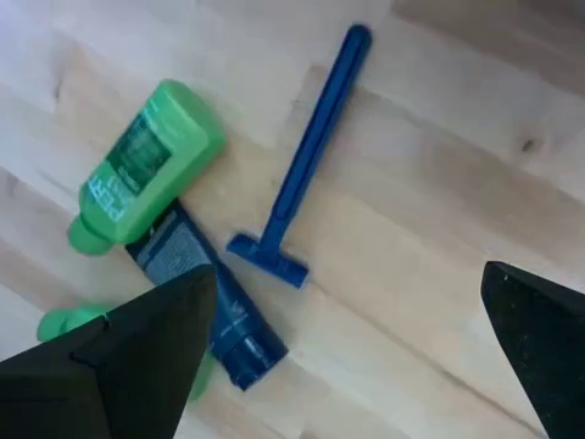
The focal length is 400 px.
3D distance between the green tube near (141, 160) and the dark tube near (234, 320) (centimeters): 8
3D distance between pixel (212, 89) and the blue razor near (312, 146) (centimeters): 6
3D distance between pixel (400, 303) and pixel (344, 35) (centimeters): 12
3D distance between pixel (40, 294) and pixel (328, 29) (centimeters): 23
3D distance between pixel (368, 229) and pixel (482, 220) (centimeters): 5
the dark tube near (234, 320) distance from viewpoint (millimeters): 184
